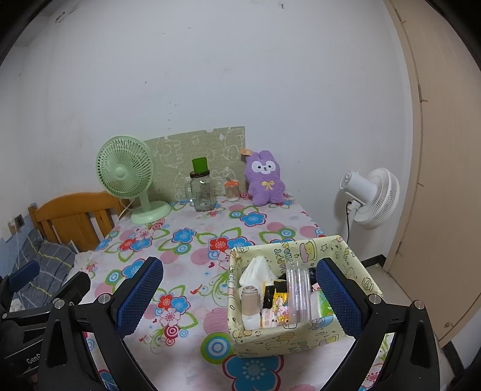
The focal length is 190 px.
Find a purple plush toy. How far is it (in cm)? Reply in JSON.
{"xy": [263, 170], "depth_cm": 65.9}
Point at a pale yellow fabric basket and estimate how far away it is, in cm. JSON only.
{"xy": [283, 340], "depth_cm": 16.2}
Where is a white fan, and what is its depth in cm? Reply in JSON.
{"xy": [375, 194], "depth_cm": 62.3}
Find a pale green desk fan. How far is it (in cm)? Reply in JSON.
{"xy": [124, 159], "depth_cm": 47.2}
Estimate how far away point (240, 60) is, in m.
0.569
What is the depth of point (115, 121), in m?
0.609
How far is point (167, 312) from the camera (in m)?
0.282
